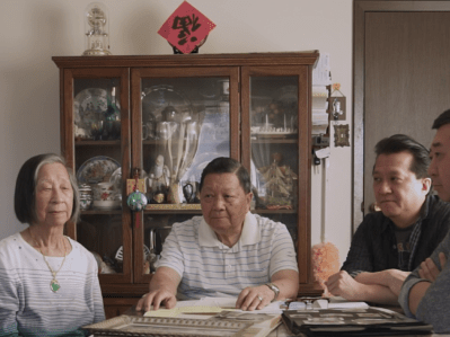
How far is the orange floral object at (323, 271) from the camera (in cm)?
326.8
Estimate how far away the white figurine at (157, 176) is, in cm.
326.4
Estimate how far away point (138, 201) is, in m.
3.172
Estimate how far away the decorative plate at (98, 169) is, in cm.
326.4
